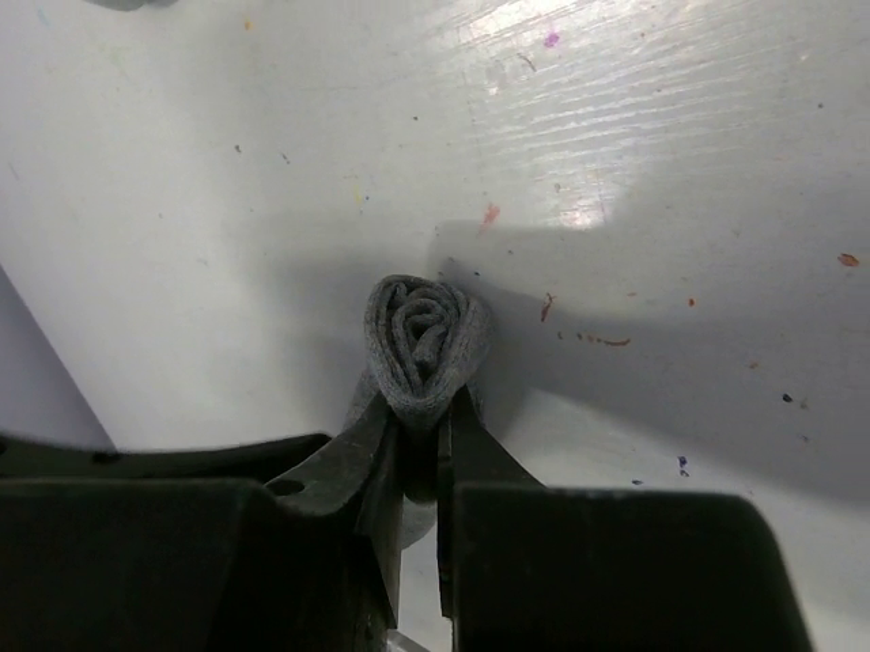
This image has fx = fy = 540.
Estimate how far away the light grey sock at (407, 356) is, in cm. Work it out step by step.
Actual size ≈ 2.7 cm
Endpoints: (368, 348), (475, 370)
Size in the image = √((475 − 368)² + (370 − 348)²) = 109 px
Distance from the camera = focal length × actual size ÷ size in the image = 540 × 2.7 ÷ 109 = 13.4 cm
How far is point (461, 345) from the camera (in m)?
0.130
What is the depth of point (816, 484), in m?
0.114
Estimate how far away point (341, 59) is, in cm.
13.8
